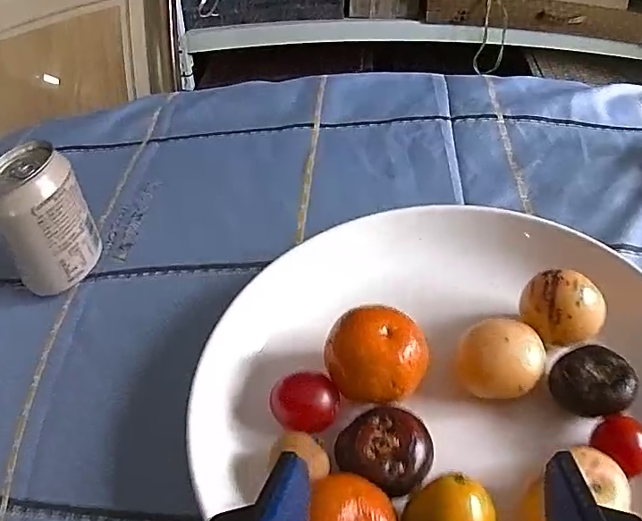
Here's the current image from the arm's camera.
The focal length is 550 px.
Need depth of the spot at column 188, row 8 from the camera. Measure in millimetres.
1190
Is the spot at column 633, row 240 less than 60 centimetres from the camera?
yes
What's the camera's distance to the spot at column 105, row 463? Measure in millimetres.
257
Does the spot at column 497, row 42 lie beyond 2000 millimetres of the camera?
no
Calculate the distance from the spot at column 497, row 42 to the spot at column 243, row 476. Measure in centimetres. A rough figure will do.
116
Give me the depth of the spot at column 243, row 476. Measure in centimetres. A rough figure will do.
23
